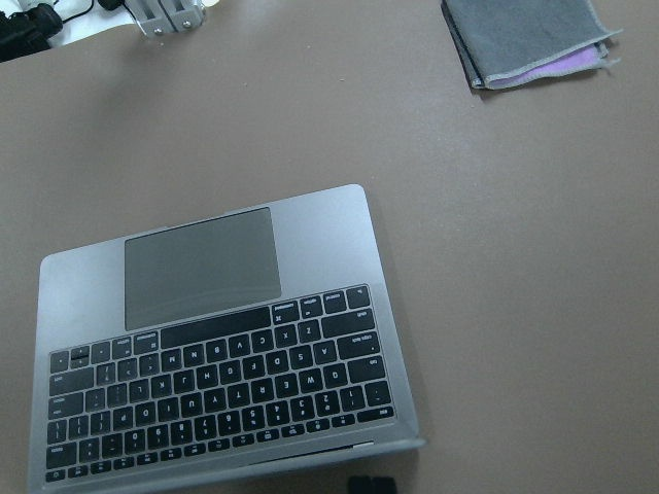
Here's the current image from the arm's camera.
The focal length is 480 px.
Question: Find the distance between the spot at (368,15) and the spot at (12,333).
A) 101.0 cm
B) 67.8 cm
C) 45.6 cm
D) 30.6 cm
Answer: C

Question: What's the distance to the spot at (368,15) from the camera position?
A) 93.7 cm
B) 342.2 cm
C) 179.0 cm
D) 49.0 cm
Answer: D

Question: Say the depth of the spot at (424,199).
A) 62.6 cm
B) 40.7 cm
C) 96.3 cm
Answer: B

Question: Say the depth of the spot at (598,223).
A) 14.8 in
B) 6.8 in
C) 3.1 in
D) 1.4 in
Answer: A

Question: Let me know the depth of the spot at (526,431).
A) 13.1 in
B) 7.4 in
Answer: A

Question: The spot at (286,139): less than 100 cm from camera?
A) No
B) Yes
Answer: B

